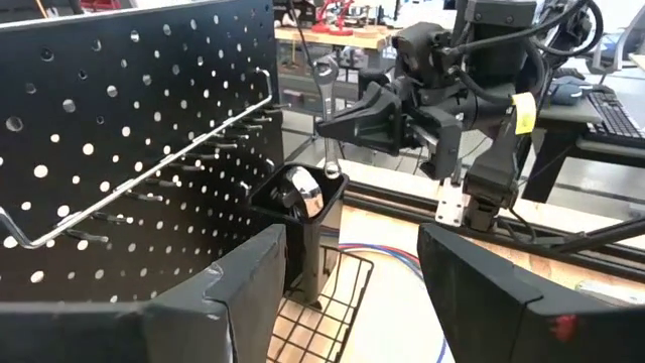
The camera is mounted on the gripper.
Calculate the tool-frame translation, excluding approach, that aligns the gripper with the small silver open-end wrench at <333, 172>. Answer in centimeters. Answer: left: 0.3, down: 5.3
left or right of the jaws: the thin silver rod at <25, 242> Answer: left
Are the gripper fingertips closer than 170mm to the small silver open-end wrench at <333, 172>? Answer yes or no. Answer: No
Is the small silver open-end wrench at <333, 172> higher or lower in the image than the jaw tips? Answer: Higher
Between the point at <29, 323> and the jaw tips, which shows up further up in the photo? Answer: The jaw tips
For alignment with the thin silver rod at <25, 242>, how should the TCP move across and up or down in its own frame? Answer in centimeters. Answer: left: 15.5, down: 2.4
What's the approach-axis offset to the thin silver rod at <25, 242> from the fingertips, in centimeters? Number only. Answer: 4.0
